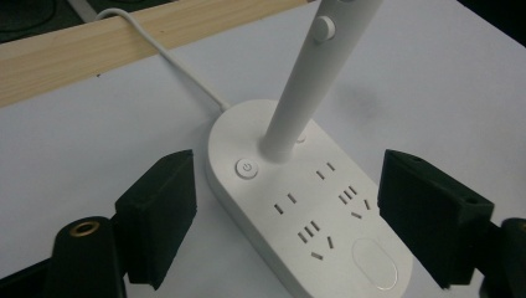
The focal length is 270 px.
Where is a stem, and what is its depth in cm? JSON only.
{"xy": [310, 80], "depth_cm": 13.1}
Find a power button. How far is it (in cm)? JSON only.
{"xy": [247, 168], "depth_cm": 19.1}
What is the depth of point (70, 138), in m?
0.21
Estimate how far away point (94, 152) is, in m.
0.21
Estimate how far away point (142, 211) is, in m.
0.06
